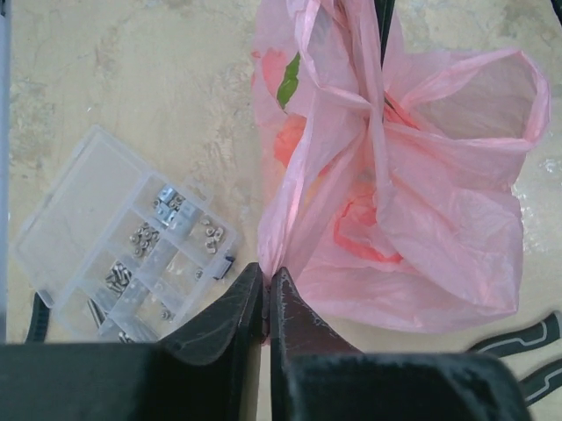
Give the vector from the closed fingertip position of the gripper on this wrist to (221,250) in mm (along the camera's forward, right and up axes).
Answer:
(263, -59, -18)

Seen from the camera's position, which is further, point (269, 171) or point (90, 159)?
point (90, 159)

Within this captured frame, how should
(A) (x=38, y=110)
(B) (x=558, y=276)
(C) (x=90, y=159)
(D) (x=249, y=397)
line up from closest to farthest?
1. (D) (x=249, y=397)
2. (B) (x=558, y=276)
3. (C) (x=90, y=159)
4. (A) (x=38, y=110)

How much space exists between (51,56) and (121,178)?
0.25 meters

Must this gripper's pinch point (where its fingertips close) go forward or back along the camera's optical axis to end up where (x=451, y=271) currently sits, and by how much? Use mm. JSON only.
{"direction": "forward", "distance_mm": 67}

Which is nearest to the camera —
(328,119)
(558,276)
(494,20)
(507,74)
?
(328,119)

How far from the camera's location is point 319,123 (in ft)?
0.51

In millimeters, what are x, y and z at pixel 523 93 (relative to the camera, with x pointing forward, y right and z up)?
(209, 137, 66)

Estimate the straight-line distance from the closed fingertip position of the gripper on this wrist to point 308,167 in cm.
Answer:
4.6

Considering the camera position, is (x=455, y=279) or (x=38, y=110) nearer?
(x=455, y=279)

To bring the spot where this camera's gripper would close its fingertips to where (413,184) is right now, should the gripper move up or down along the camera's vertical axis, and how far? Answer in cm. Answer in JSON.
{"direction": "up", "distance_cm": 4.1}

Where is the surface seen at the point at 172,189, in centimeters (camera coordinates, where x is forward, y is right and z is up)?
(44.7, -12.7, 2.4)

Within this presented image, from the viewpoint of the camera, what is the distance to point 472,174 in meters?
0.22

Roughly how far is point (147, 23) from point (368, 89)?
0.47 metres

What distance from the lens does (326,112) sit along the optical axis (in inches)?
6.21

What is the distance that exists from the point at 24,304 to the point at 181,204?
0.25 meters

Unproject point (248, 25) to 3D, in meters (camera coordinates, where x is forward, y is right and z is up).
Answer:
(0.472, -0.040, 0.231)

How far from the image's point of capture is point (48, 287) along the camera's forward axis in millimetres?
476

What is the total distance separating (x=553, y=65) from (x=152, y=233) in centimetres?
45.6

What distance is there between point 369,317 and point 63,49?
1.884 ft

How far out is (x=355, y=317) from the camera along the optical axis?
0.981 ft

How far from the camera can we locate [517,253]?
0.734 feet

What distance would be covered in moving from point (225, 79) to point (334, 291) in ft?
0.98

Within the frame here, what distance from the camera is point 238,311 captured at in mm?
96

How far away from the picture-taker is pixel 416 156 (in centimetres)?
22.5

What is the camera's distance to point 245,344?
80 millimetres

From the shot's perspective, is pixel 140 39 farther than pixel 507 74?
Yes
